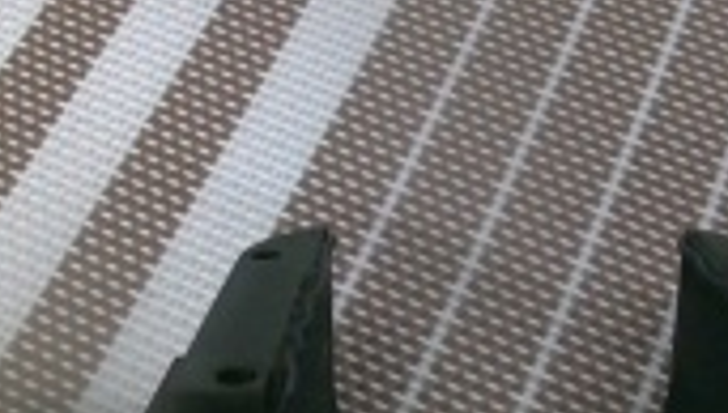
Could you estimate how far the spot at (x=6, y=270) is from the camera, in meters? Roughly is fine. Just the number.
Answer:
0.12
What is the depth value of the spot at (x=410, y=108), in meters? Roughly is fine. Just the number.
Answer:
0.13
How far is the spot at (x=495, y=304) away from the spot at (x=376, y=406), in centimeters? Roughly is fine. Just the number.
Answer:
2
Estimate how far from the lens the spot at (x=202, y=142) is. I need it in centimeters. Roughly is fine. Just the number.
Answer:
12
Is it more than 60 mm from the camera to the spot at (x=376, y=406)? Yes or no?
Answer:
Yes.
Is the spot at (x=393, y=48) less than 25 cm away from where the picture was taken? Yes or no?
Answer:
Yes.
